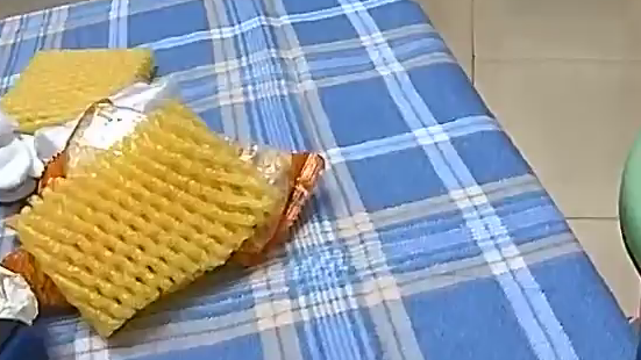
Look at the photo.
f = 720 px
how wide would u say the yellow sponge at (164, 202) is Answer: I'd put it at 2.2 in.
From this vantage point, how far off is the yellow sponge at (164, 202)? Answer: About 9.8 in from the camera.
